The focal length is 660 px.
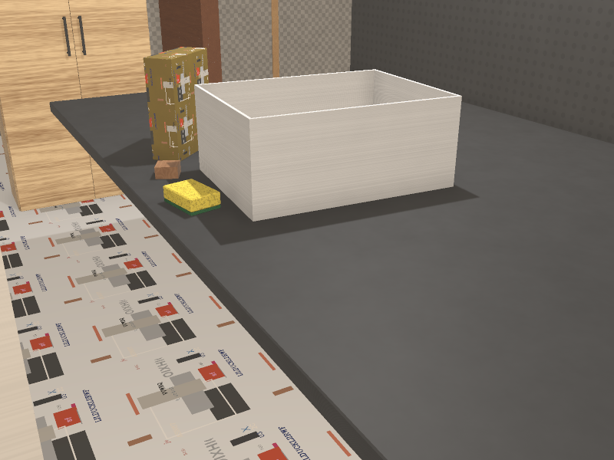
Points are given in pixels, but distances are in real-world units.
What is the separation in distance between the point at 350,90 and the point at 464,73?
23.84 inches

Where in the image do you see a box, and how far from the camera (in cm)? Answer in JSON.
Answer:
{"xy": [174, 100], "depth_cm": 131.4}

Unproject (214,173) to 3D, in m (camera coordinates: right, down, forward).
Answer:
(-0.173, -0.106, 1.229)

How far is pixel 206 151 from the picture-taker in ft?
4.106

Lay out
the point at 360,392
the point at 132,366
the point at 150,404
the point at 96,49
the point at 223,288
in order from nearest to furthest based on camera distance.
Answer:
the point at 360,392, the point at 223,288, the point at 150,404, the point at 132,366, the point at 96,49

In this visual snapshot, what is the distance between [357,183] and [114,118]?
852mm

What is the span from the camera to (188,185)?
3.757 feet

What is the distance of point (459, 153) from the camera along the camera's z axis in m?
1.422

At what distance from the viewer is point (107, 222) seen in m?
2.682

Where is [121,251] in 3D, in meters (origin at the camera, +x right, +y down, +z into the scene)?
(-0.685, 0.081, 2.427)

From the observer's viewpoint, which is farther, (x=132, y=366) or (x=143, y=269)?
(x=143, y=269)

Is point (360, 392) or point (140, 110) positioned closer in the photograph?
point (360, 392)

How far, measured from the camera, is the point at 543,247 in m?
0.981

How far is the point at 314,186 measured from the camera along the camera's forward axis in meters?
1.098

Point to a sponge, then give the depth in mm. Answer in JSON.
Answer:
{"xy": [192, 197], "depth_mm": 1089}

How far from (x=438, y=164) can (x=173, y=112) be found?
1.763ft

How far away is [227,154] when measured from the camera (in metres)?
1.135

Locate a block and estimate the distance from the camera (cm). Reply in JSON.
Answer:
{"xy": [167, 169], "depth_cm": 126.0}

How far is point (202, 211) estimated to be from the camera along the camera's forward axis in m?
1.103

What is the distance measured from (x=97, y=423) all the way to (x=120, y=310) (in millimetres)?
529
